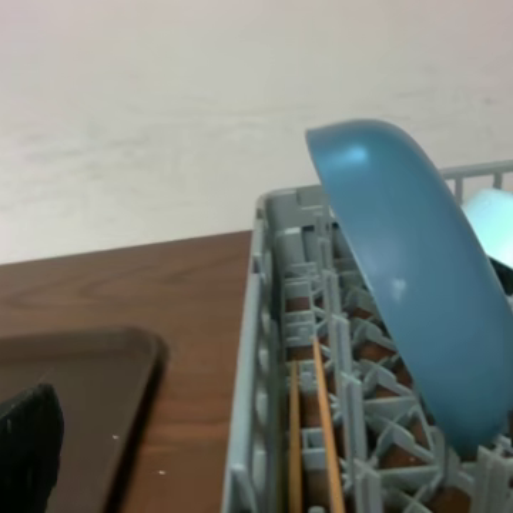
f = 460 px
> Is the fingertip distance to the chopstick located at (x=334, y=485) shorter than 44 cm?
Yes.
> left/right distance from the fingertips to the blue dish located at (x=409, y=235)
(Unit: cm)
Right 5.2 cm.
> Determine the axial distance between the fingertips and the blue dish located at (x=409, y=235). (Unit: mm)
About 102 mm.
